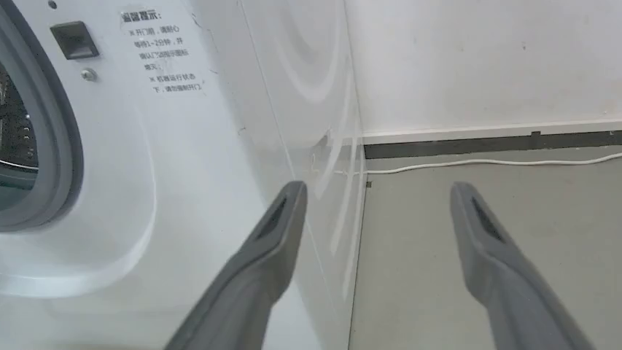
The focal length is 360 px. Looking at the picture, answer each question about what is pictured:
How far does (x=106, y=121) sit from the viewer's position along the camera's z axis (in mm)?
280

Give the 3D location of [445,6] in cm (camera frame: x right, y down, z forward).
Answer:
(24.6, -31.4, 62.7)

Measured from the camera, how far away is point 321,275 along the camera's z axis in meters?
0.402

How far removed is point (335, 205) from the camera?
0.487 metres

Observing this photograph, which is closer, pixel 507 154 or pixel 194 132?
pixel 194 132

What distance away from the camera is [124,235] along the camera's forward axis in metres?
0.363

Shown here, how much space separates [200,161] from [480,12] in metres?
0.605

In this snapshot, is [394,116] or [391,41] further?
[394,116]

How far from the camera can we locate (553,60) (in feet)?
2.076

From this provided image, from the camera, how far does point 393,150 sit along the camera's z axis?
0.832 metres

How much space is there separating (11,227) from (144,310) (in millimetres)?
152

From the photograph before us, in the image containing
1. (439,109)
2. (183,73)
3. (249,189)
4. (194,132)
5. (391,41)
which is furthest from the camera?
(439,109)

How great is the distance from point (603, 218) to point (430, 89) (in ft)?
1.367

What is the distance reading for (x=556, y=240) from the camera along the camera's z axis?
0.575m

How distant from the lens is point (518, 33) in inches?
24.50

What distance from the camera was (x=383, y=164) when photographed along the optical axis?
840mm

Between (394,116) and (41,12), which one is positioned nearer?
(41,12)

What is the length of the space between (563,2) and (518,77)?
15.3 centimetres

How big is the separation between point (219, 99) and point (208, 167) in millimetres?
56

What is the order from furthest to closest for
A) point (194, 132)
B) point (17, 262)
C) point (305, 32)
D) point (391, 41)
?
1. point (391, 41)
2. point (17, 262)
3. point (305, 32)
4. point (194, 132)

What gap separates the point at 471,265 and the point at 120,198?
1.042 feet

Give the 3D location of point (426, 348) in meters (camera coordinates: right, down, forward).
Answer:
(0.168, 0.255, 0.502)

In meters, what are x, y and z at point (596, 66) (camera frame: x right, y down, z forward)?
(0.563, -0.216, 0.620)
